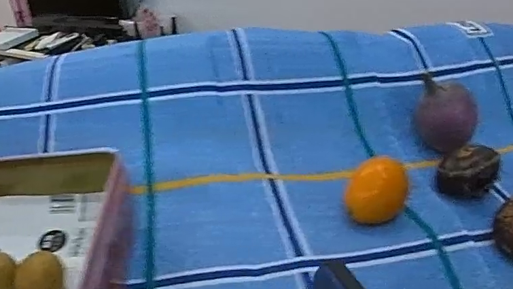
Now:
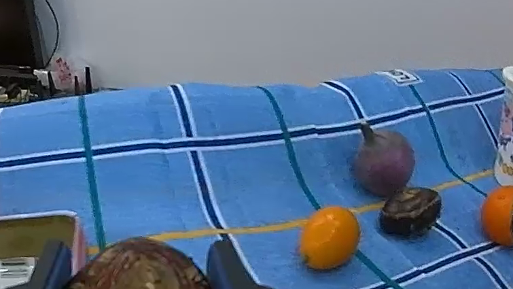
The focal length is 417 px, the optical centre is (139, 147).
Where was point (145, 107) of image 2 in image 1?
[204, 50]
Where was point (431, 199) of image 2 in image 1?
[489, 159]
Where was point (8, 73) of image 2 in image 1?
[95, 24]
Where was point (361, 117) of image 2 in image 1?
[426, 68]
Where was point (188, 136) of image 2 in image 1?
[245, 79]
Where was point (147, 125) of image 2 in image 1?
[205, 68]
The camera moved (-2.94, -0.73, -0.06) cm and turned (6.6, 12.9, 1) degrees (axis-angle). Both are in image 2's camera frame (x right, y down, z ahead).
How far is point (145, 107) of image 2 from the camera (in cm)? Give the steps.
In image 1: (204, 50)
Lens distortion: small
Corrected for the turn = (204, 50) rotated by (-6.6, -12.9, -1) degrees = (108, 100)
Disparity in x = 108 - 145 = -37 px
Pixels from centre = 108 - 139 = -31 px
Depth = (focal length * move right - pixels from centre * move ahead) / disparity = (417 * (-2.94) - (-31) * (-0.06)) / (-37) = (-1225.98 - 1.86) / (-37) = -1227.84 / (-37) = 33.2 cm
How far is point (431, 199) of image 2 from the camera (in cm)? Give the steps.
In image 1: (489, 159)
Lens distortion: too large to triangulate
Depth by eye ~ 22.9 cm
